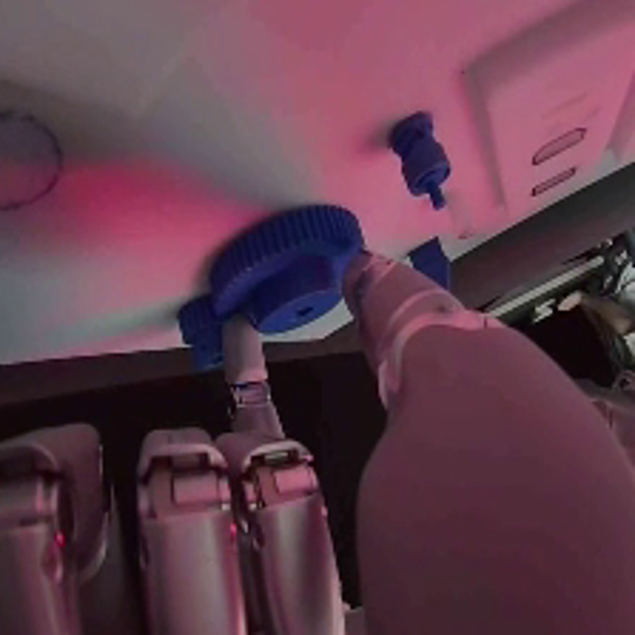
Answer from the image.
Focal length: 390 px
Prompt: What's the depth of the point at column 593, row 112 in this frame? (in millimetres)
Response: 121 mm.

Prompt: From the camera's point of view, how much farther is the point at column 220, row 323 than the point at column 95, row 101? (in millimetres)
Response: 91 mm.

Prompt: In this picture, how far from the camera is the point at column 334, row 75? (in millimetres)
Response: 82 mm.

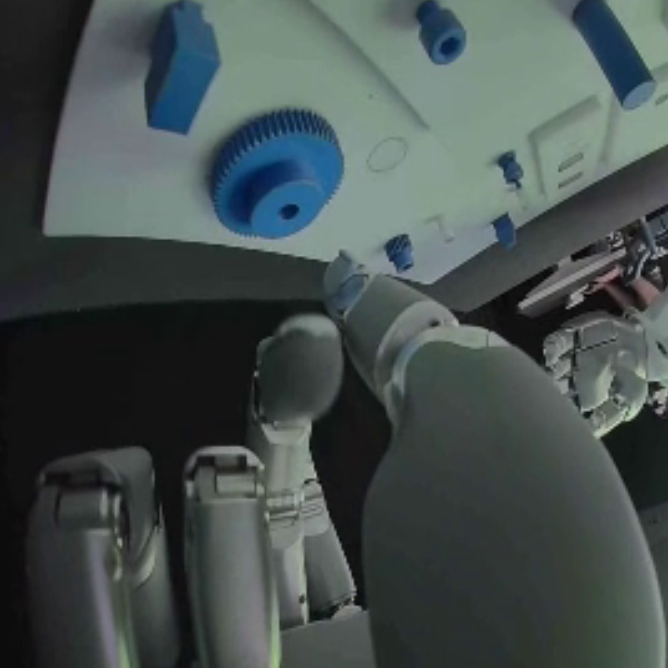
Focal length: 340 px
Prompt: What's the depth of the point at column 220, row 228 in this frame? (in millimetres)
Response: 180 mm.

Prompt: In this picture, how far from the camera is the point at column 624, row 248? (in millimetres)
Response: 1195 mm.

